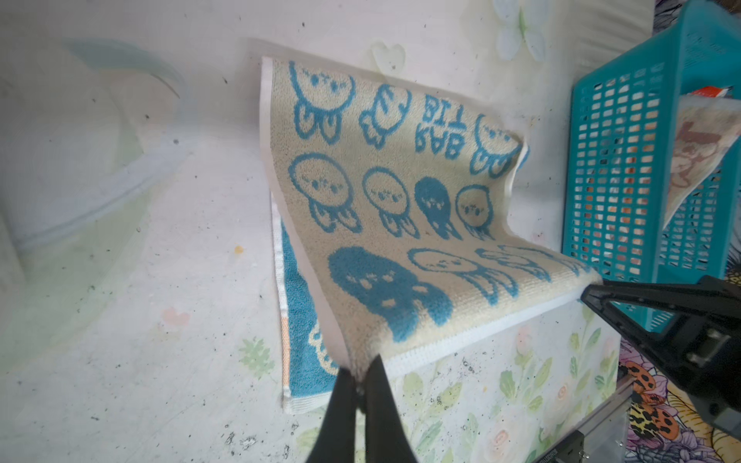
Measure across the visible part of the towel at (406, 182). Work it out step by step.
Real size: about 18.1 cm
Endpoints: (361, 78), (475, 340)
Size in pixels = sqrt((475 - 361)^2 + (340 - 78)^2) = 286 px
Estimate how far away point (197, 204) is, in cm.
18.0
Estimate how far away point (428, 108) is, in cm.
23.1
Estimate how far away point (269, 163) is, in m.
0.175
